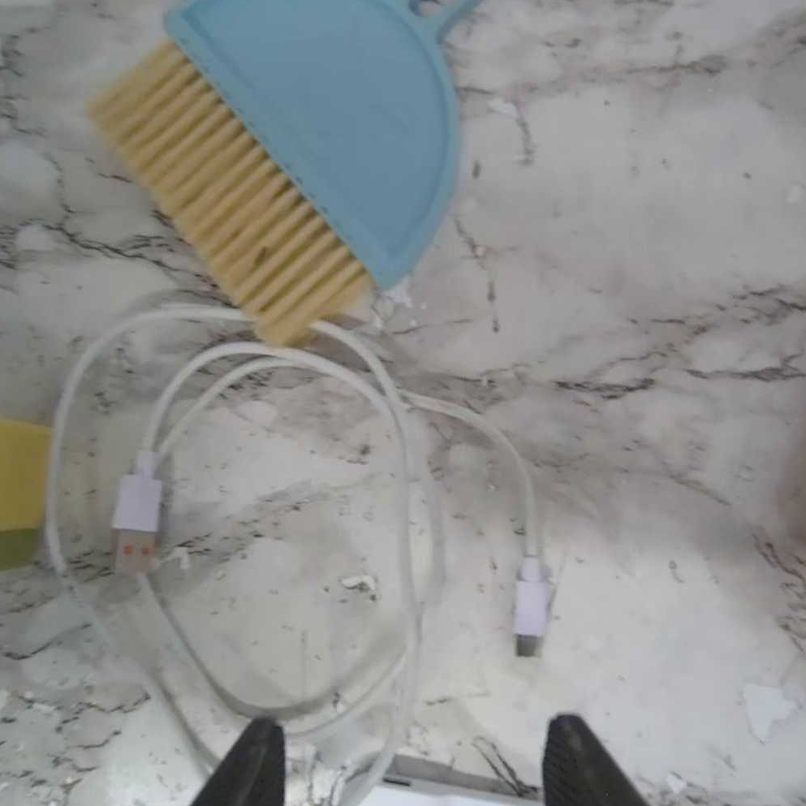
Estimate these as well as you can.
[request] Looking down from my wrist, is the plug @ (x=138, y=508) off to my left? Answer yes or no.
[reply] Yes
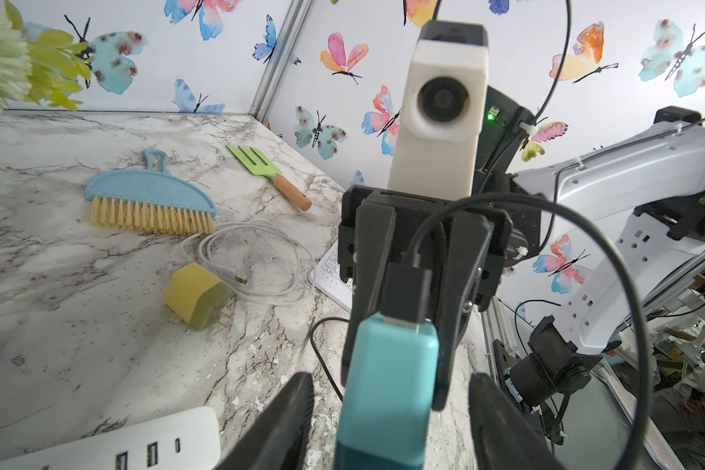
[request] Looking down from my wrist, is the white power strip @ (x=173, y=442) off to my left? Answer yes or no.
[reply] Yes
